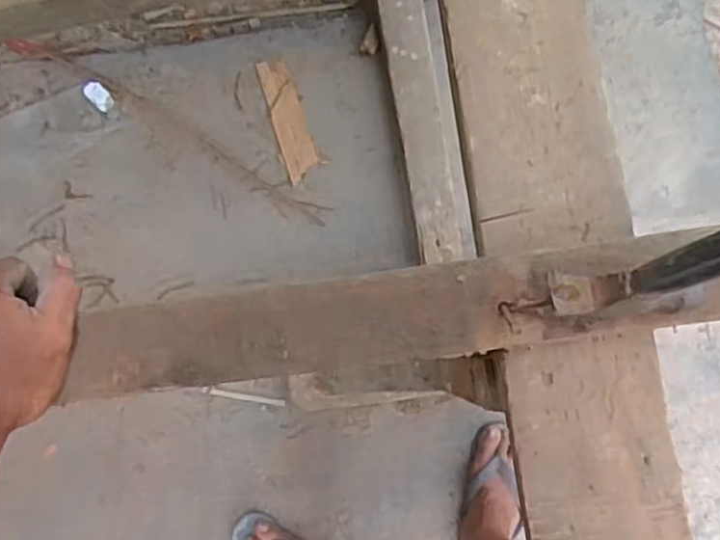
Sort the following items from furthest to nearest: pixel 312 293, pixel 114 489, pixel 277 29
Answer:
pixel 277 29 > pixel 114 489 > pixel 312 293

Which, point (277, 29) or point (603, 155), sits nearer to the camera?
point (603, 155)

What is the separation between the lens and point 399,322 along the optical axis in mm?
465

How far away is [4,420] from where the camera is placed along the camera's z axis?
1.425 feet

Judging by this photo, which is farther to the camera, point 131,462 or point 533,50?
point 131,462

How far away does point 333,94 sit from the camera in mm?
1291

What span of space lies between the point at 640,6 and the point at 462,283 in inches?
41.85

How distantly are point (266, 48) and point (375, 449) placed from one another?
2.426 feet

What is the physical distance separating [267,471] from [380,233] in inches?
17.50

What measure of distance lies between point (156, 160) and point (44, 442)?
0.515 metres

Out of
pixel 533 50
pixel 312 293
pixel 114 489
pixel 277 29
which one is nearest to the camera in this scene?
pixel 312 293

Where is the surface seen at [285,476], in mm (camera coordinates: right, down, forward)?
(-125, 349, 1235)

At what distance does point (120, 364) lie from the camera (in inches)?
18.62

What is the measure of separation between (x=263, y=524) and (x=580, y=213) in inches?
34.39

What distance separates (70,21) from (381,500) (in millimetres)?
1023

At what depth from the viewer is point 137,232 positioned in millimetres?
1302

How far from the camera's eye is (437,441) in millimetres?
1232

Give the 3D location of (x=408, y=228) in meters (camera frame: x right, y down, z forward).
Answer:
(0.082, -0.071, 1.243)

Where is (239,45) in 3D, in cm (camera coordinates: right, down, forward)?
(-22.2, -41.2, 134.5)

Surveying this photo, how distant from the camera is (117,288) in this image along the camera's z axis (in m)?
1.279

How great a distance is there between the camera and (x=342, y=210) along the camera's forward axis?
50.10 inches

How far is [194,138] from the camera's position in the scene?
1.306 metres

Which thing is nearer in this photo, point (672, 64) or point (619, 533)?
point (619, 533)
